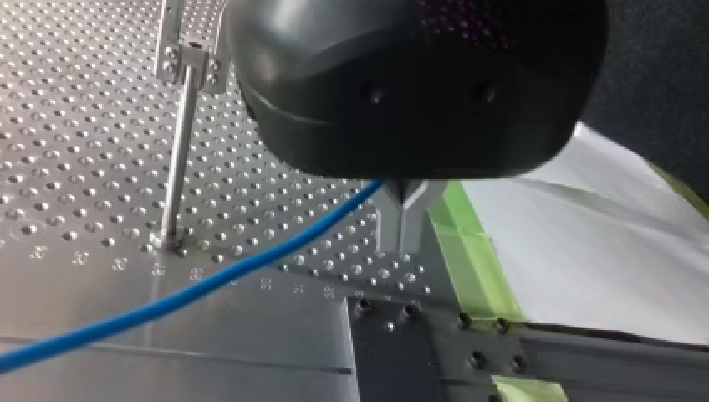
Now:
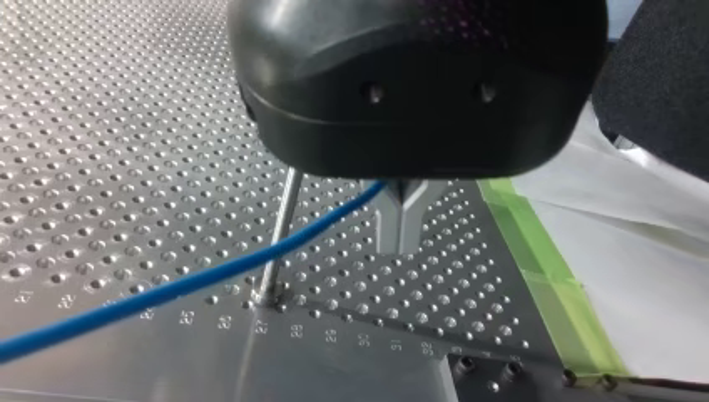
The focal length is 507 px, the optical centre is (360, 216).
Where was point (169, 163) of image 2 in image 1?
[77, 108]
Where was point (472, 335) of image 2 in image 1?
[376, 281]
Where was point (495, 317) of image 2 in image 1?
[402, 265]
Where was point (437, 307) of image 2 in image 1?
[345, 255]
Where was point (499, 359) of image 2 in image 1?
[398, 303]
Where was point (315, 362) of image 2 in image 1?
[212, 303]
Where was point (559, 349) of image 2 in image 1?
[459, 295]
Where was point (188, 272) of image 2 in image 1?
[85, 214]
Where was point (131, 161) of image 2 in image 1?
[35, 105]
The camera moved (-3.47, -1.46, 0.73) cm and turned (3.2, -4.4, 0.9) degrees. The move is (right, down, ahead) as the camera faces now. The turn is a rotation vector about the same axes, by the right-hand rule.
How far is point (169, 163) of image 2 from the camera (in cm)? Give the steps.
In image 1: (77, 108)
Lens distortion: small
Corrected for the turn = (77, 108) rotated by (-3.2, 4.4, -0.9) degrees = (127, 145)
Shift in x = 127 - 169 = -42 px
Pixels from centre = 127 - 360 = -233 px
Depth = (focal length * move right - pixels from centre * move ahead) / shift = (507 * (-3.47) - (-233) * 0.73) / (-42) = (-1759.29 - (-170.09)) / (-42) = -1589.2 / (-42) = 37.8 cm
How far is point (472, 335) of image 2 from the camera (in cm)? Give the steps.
In image 1: (376, 281)
Lens distortion: small
Corrected for the turn = (376, 281) rotated by (-3.2, 4.4, -0.9) degrees = (417, 310)
Shift in x = 417 - 472 = -55 px
Pixels from centre = 417 - 360 = 57 px
Depth = (focal length * move right - pixels from centre * move ahead) / shift = (507 * (-3.47) - 57 * 0.73) / (-55) = (-1759.29 - 41.61) / (-55) = -1800.9 / (-55) = 32.7 cm
